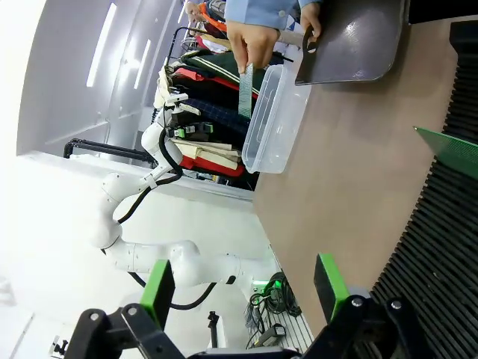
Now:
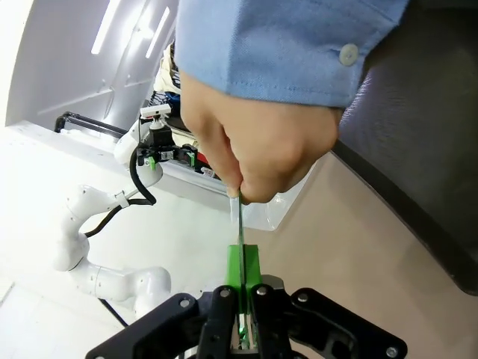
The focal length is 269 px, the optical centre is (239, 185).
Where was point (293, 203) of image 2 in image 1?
[292, 146]
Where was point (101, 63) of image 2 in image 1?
[95, 97]
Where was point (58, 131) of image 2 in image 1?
[67, 157]
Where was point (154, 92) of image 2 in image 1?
[155, 109]
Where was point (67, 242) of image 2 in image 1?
[105, 220]
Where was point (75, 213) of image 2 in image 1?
[111, 195]
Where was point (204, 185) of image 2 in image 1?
[209, 190]
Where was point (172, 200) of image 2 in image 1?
[183, 204]
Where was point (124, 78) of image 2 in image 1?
[117, 110]
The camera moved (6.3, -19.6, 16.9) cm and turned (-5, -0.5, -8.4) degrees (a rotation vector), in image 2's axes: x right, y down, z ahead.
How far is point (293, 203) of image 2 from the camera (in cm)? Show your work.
In image 1: (292, 146)
Lens distortion: small
Without the rotation = (292, 146) rotated by (5, 0.5, 8.4) degrees = (302, 130)
Shift in y = 130 - 203 = -73 px
Pixels from centre = 130 - 185 = -55 px
Depth = (focal length * move down - pixels from centre * move ahead) / shift = (269 * (-19.6) - (-55) * 16.9) / (-73) = (-5272.4 - (-929.5)) / (-73) = -4342.9 / (-73) = 59.5 cm
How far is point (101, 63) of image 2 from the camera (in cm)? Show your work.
In image 1: (95, 97)
Lens distortion: too large to triangulate
Estimated depth ≈ 290.6 cm
